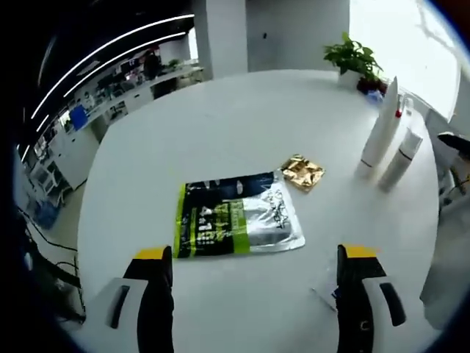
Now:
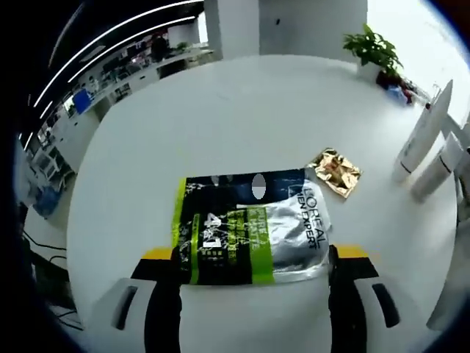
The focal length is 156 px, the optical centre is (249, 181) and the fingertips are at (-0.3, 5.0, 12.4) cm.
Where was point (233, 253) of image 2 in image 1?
[220, 233]
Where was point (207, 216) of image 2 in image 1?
[201, 208]
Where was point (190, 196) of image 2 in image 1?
[189, 196]
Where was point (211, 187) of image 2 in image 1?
[204, 189]
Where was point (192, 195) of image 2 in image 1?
[190, 195]
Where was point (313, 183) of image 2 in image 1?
[280, 182]
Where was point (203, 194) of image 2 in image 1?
[198, 194]
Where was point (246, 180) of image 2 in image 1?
[230, 183]
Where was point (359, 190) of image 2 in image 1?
[321, 185]
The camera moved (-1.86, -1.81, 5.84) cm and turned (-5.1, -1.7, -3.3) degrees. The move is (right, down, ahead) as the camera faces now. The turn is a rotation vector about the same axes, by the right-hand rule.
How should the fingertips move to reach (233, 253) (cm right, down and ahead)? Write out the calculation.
Match in image 1: (220, 233)
Lens distortion: small
Corrected for the turn = (220, 233) rotated by (5.1, 1.7, 3.3) degrees = (223, 216)
Parallax in y = 216 - 253 = -37 px
Pixels from centre = 216 - 181 = 35 px
Depth = (focal length * move down - pixels from centre * move ahead) / parallax = (156 * (-1.81) - 35 * 5.84) / (-37) = (-282.36 - 204.4) / (-37) = -486.76 / (-37) = 13.2 cm
Right of the camera: about -1.5 cm
Down from the camera: about 6.7 cm
From the fingertips = (right, down, depth) - fingertips = (-1.5, 6.7, 13.2) - (-0.3, 5.0, 12.4) = (-1.2, 1.7, 0.8) cm
Between the fingers? maybe
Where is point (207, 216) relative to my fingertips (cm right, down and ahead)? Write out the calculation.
Match in image 1: (201, 208)
Lens distortion: small
Corrected for the turn = (201, 208) rotated by (5.1, 1.7, 3.3) degrees = (205, 191)
Parallax in y = 191 - 216 = -25 px
Pixels from centre = 191 - 181 = 10 px
Depth = (focal length * move down - pixels from centre * move ahead) / parallax = (156 * (-1.81) - 10 * 5.84) / (-25) = (-282.36 - 58.4) / (-25) = -340.76 / (-25) = 13.6 cm
Right of the camera: about -3.9 cm
Down from the camera: about 3.2 cm
From the fingertips = (right, down, depth) - fingertips = (-3.9, 3.2, 13.6) - (-0.3, 5.0, 12.4) = (-3.6, -1.8, 1.2) cm
Between the fingers? no
